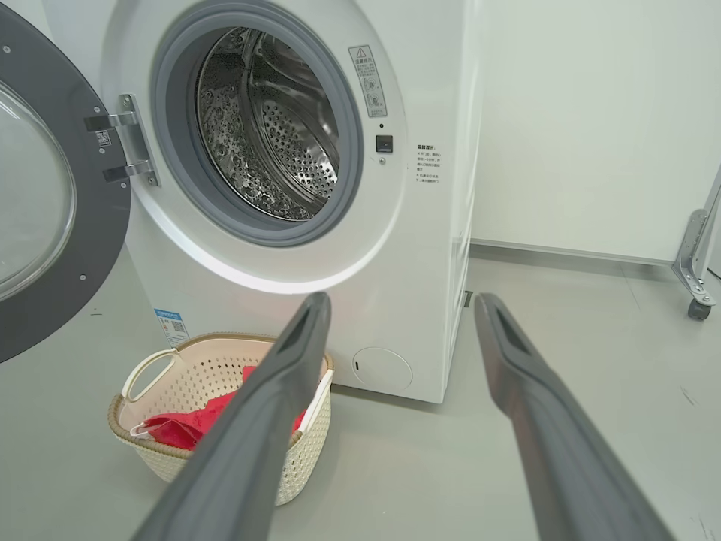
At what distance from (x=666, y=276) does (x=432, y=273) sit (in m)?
0.958

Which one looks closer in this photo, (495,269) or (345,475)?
(345,475)

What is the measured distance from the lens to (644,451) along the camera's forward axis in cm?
53.8

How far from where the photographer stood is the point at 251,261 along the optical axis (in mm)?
646

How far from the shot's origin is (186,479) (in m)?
0.060

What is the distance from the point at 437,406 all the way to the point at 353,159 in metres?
0.465

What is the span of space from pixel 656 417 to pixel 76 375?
117.5cm

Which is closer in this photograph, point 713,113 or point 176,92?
point 176,92

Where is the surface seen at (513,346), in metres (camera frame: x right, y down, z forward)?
(0.039, 0.019, 0.090)

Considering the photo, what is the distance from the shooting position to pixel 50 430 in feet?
2.238

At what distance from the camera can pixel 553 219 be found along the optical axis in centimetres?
102.3

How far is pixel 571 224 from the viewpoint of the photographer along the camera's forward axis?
1011 mm

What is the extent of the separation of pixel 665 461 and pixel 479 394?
0.315 m

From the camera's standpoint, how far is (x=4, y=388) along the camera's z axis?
79.0 centimetres

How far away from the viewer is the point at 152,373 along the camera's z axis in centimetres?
84.6

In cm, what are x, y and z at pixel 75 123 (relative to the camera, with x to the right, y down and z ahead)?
(-38.6, -19.9, 52.7)

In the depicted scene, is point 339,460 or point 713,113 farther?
point 713,113
